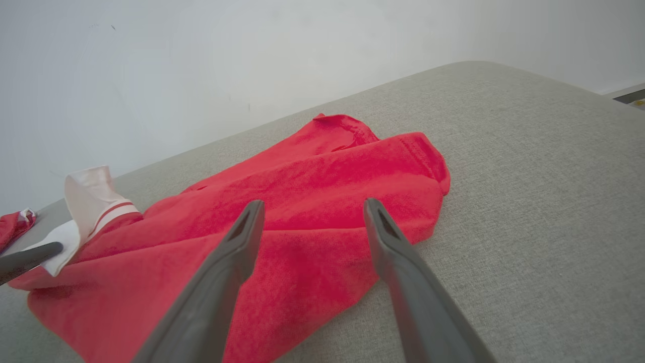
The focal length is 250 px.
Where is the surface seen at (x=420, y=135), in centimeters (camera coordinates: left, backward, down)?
(-7.7, -19.7, -5.1)

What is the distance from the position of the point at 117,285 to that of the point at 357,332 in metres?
0.194

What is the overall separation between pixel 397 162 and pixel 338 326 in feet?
0.423

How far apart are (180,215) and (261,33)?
0.497 m

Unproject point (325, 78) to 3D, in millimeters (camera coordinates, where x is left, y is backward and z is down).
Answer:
(-6, -595, -292)

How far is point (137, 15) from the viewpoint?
486 mm

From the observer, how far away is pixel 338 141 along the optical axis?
0.287 m

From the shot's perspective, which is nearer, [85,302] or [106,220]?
[85,302]

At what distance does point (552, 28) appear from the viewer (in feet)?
1.832

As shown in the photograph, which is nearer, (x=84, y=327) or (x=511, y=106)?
(x=84, y=327)

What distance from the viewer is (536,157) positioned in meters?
0.209

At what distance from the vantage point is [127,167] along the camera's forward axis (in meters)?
0.675

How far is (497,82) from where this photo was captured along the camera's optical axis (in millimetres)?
334

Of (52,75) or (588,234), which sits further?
(52,75)

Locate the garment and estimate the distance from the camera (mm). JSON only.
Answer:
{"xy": [303, 201], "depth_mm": 196}

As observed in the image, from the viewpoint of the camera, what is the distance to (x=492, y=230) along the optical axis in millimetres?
175

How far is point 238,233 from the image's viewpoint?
0.092m

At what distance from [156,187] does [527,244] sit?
0.422 metres
